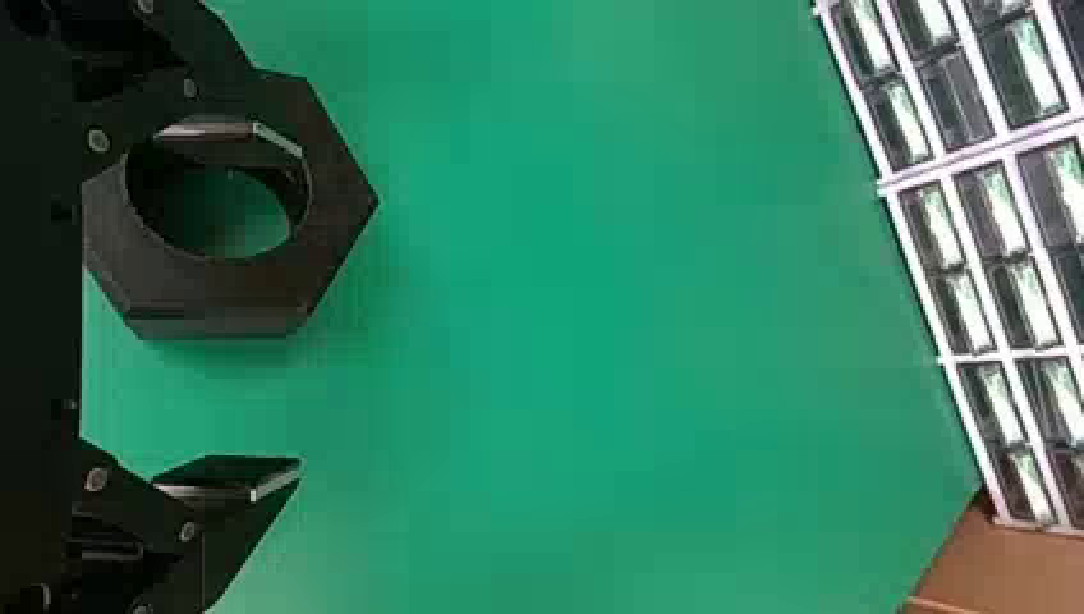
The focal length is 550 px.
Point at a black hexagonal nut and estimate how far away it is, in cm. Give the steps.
Location: (185, 295)
Edge pixels: (111, 301), (352, 156)
Size in pixels = sqrt((352 - 111)^2 + (301 - 156)^2) = 281 px
Physical size: about 8.7 cm
Distance from the camera = focal length * physical size / size in pixels = 550 * 8.7 / 281 = 17.0 cm
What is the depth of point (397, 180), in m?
0.252
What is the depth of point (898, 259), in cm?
48.3
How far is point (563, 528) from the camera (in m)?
0.267
